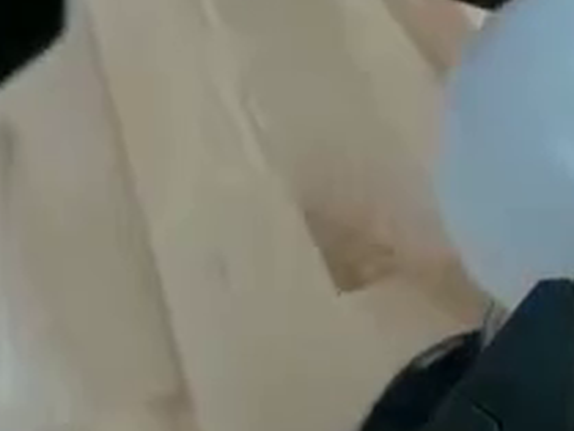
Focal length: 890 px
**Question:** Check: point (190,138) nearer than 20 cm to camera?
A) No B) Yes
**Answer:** A)

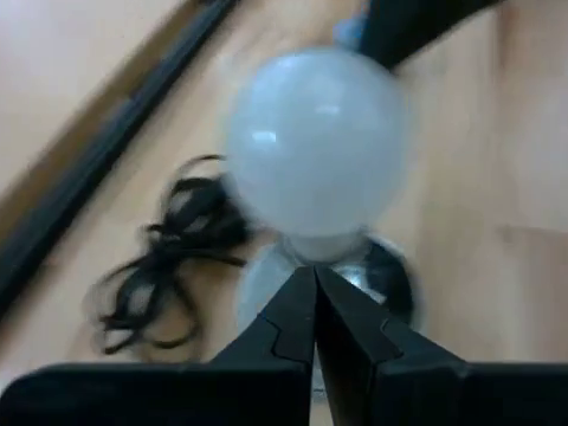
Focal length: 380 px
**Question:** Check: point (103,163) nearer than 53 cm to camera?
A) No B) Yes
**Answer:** B)

